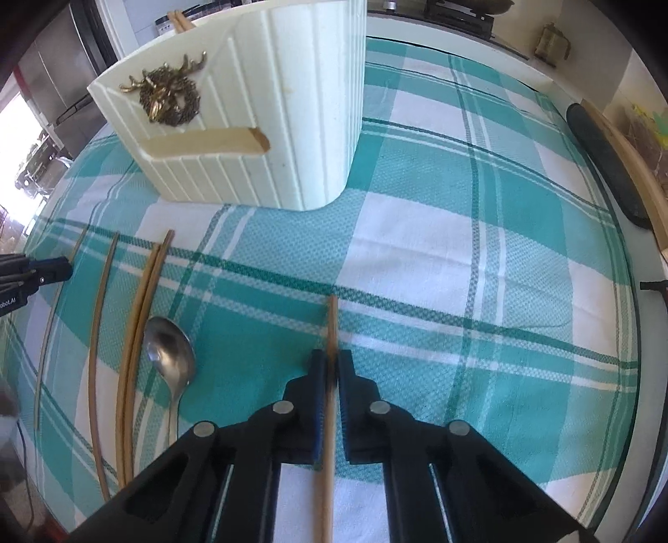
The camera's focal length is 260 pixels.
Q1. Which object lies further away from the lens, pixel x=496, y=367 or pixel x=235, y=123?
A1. pixel x=496, y=367

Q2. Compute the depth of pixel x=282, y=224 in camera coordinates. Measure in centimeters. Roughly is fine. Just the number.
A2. 15

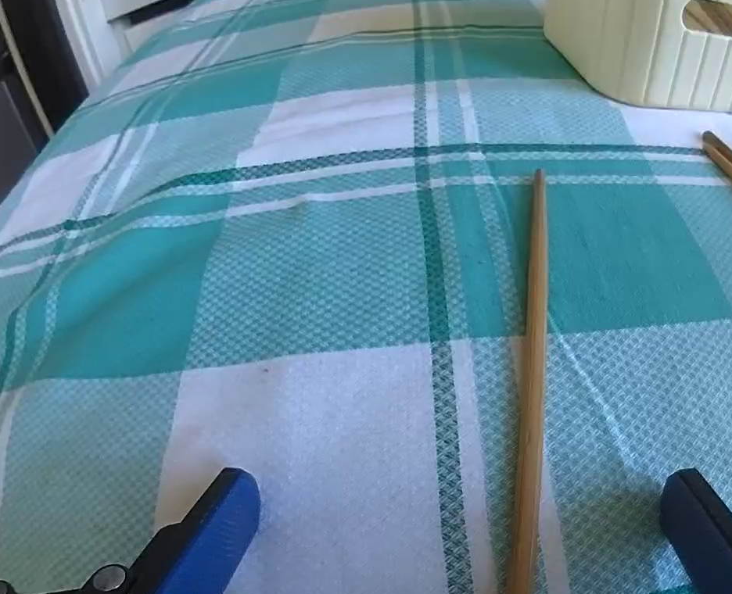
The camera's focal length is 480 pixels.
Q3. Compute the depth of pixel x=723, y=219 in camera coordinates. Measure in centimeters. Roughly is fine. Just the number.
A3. 15

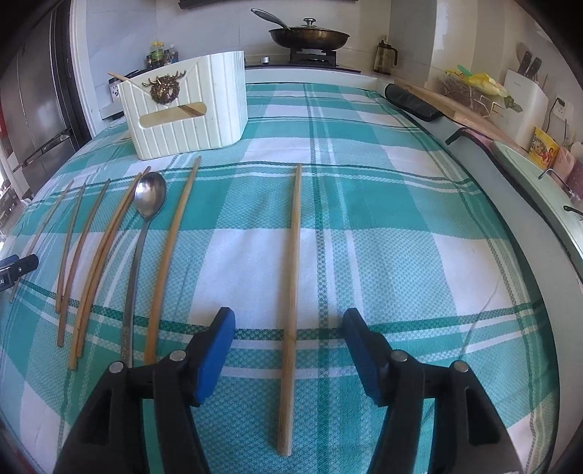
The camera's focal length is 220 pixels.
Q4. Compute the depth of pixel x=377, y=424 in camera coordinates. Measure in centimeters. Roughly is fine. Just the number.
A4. 8

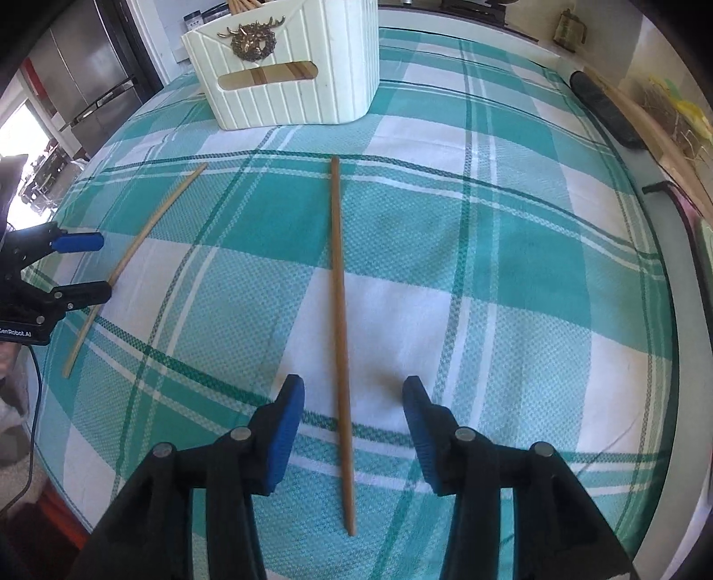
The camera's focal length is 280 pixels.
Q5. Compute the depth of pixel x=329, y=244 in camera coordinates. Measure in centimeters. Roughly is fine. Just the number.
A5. 15

